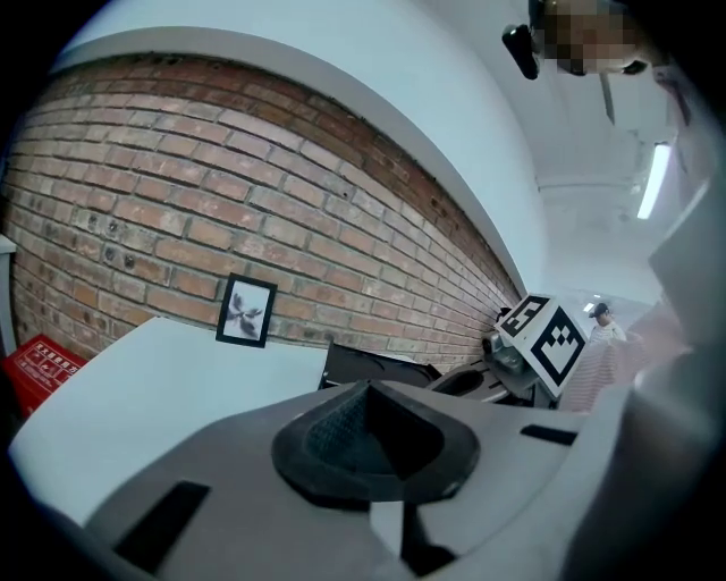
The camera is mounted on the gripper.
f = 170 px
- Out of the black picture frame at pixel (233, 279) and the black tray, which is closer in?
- The black tray.
